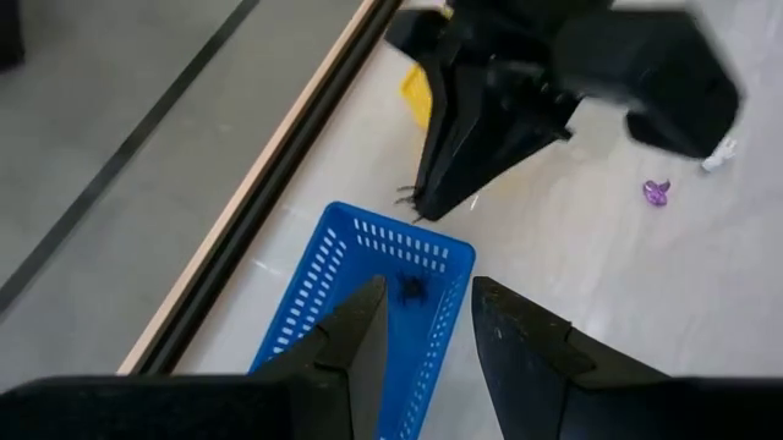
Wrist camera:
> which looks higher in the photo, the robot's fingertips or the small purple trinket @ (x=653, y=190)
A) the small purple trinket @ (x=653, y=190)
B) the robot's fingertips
A
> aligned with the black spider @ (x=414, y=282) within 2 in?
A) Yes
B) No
B
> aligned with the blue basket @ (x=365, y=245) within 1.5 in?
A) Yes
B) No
B
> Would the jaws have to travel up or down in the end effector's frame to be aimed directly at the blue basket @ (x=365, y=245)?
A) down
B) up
A
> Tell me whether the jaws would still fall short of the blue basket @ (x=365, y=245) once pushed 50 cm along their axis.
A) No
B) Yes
A
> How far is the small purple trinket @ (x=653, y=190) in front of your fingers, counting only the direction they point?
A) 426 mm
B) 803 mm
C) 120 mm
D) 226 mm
D
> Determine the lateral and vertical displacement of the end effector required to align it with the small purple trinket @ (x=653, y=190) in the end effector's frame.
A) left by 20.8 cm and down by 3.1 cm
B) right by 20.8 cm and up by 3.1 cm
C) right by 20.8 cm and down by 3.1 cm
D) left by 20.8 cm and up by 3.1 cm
C
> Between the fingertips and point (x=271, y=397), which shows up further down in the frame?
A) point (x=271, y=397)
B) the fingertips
A
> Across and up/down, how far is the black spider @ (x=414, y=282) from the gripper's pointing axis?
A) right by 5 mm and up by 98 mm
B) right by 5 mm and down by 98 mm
B
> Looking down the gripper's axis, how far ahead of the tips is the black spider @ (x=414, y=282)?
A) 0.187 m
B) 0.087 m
A
